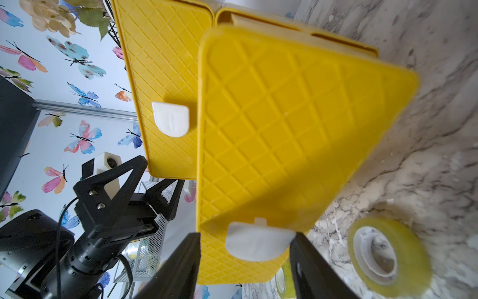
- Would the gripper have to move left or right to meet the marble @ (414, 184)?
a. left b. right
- b
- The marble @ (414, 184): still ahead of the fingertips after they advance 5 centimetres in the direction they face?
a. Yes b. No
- b
